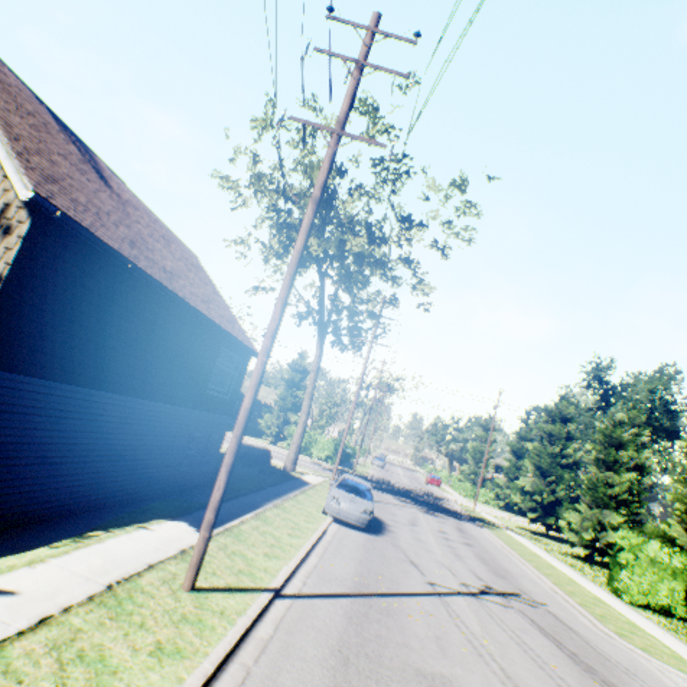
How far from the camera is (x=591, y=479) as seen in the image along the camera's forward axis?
3148cm

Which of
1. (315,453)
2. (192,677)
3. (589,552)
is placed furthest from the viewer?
(315,453)

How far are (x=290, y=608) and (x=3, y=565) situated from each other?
4821 mm

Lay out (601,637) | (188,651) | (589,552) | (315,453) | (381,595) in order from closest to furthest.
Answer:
(188,651) < (381,595) < (601,637) < (589,552) < (315,453)

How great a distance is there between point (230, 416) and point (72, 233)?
46.8ft

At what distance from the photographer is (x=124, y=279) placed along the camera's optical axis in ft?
40.0

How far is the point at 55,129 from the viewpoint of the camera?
13260 millimetres

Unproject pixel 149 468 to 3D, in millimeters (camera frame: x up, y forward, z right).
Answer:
(-4422, 16252, -6932)

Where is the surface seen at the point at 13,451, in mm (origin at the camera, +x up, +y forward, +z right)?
(-2381, 10043, -7345)

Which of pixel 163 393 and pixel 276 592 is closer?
pixel 276 592

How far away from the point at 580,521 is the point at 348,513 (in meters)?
20.5

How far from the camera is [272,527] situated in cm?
1370

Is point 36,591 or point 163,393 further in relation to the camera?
point 163,393

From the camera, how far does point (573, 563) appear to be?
1107 inches

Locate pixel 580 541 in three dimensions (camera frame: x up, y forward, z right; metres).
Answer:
(-12.82, 30.76, 15.29)

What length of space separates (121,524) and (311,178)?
22.2 meters

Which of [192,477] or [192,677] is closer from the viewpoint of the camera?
[192,677]

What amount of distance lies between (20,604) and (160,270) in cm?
1047

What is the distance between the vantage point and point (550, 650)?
1085cm

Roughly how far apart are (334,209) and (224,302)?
28.1 ft

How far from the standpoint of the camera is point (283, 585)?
31.6 ft

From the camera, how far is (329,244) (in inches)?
1071

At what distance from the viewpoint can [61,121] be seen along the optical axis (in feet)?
48.1
